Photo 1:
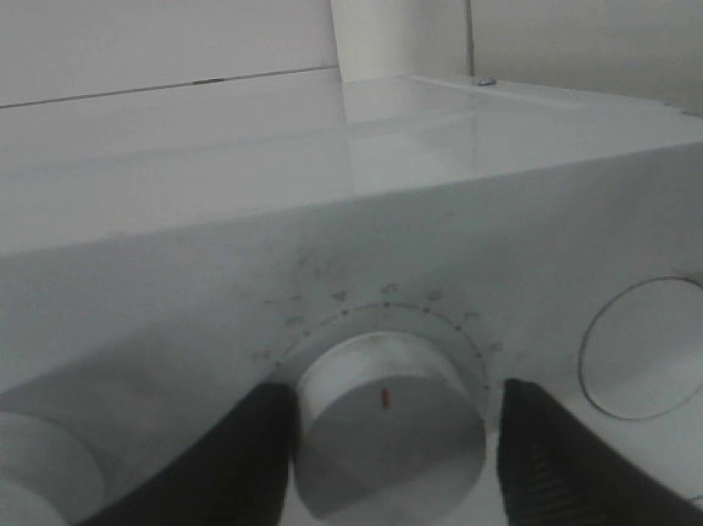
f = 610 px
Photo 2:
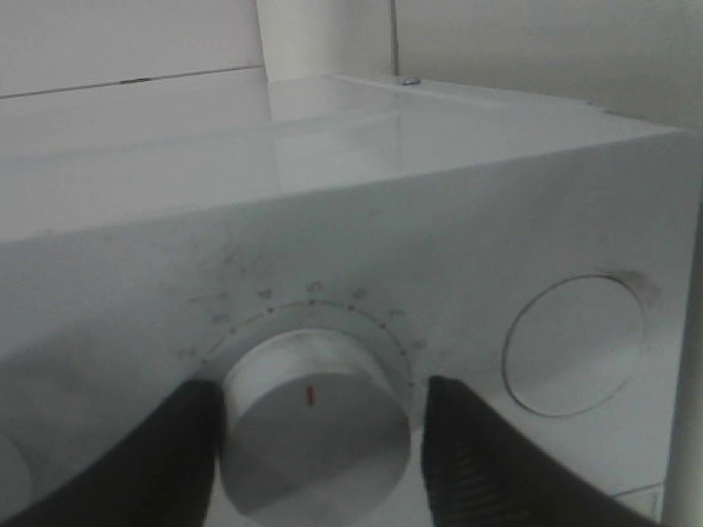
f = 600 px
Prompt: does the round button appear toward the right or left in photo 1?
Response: Right.

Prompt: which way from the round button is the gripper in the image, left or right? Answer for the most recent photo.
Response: Left.

